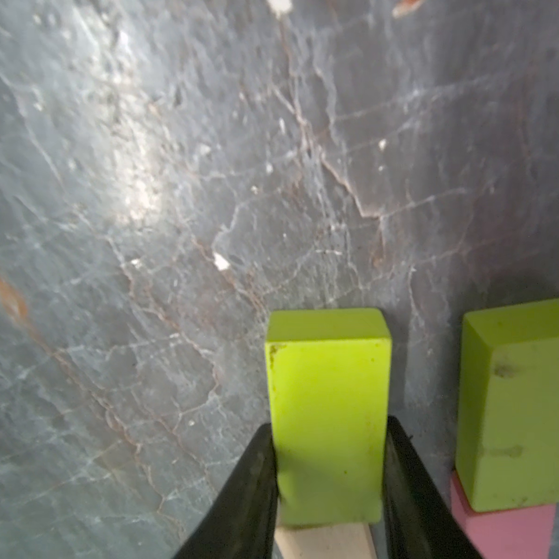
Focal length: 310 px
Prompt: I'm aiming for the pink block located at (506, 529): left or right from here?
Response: Right for the pink block located at (506, 529).

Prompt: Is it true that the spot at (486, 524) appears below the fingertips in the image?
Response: Yes.

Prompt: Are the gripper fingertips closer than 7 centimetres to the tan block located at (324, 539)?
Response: yes

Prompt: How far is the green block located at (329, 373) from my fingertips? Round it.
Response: Something like 3 centimetres.

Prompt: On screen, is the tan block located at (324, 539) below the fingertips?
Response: Yes.

